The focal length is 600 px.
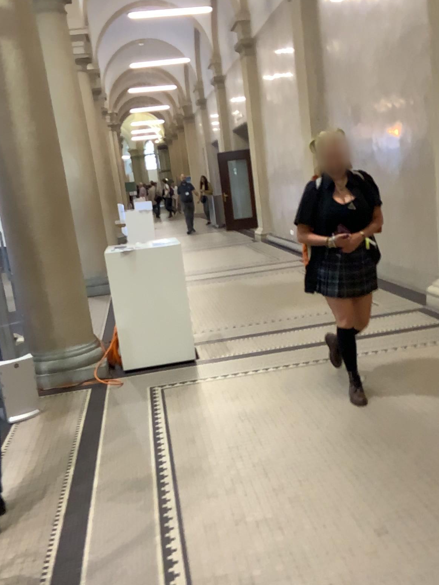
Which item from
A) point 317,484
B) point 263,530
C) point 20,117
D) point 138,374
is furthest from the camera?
point 138,374

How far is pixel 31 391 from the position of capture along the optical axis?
418cm

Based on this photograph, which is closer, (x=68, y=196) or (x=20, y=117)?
(x=20, y=117)

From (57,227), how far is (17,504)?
95.1 inches

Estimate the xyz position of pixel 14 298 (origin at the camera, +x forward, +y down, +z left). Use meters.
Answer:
(4.54, 0.04, 1.54)

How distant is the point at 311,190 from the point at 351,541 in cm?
209

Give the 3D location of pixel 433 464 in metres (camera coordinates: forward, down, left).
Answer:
(2.82, 0.83, -1.02)

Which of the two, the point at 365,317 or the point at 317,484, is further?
the point at 365,317

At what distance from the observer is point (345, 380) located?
413cm

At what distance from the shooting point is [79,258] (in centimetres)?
489

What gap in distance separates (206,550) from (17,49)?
146 inches

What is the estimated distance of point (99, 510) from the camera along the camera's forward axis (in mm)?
2788

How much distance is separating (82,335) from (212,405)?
1.50m

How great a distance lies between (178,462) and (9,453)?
1.08 m

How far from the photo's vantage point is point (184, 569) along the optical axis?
7.49 feet

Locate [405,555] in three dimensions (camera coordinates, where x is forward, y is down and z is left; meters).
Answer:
(2.20, 0.99, -0.70)

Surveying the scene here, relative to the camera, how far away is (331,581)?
2121mm

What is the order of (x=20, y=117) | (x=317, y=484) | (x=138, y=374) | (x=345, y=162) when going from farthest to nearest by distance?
(x=138, y=374) → (x=20, y=117) → (x=345, y=162) → (x=317, y=484)

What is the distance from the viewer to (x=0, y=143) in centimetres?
426

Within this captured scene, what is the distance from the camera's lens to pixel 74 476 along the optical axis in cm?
317

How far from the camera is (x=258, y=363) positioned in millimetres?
4711

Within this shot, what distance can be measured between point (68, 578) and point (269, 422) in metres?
1.56
